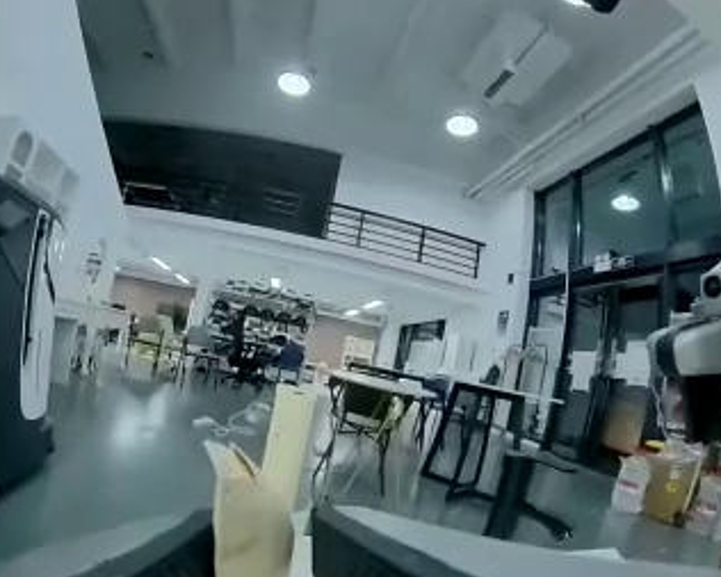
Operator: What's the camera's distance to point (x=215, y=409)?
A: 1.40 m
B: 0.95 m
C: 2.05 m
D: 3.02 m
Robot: D
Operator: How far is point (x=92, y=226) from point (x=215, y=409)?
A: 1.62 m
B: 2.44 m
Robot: B
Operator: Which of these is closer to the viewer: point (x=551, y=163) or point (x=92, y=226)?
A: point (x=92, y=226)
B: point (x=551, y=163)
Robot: A
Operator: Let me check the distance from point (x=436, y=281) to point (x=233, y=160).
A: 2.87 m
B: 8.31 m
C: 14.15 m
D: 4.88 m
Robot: D
